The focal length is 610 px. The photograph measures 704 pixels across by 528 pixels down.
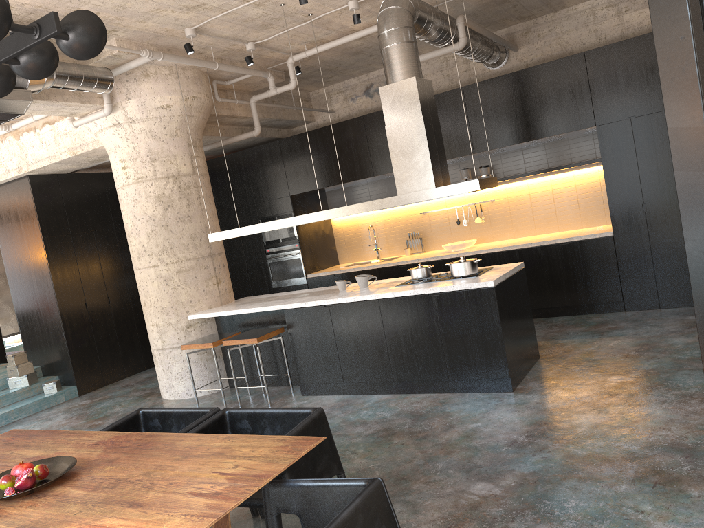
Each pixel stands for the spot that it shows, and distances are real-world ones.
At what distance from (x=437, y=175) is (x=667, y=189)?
9.70 feet

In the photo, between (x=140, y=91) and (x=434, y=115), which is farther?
(x=140, y=91)

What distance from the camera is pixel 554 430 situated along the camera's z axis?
415cm

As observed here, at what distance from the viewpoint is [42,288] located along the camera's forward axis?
8227mm

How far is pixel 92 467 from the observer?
2.85 m

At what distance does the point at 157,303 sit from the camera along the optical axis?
22.7 ft

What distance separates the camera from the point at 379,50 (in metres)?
8.15

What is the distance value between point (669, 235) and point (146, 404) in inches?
245

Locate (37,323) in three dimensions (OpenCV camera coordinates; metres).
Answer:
(-4.34, 0.82, 8.41)

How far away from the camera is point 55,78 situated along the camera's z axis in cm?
532

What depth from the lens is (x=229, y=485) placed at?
2.33m

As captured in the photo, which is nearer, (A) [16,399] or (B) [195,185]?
(B) [195,185]

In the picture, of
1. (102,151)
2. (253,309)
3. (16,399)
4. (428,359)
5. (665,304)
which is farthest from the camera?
(16,399)

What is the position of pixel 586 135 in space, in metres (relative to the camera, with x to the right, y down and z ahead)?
(3.05, -1.68, 7.95)

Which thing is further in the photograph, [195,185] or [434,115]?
[195,185]

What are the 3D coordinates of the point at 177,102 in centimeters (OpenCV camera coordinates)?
(-191, -178, 670)

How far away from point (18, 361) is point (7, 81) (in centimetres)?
643

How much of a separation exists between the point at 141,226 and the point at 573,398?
15.8 feet

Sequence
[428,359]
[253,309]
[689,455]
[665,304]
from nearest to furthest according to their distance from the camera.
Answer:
[689,455] < [428,359] < [253,309] < [665,304]

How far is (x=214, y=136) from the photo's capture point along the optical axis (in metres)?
8.60

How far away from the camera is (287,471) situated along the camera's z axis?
2855mm

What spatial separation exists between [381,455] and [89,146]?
5.12 m

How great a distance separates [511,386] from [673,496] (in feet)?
6.68
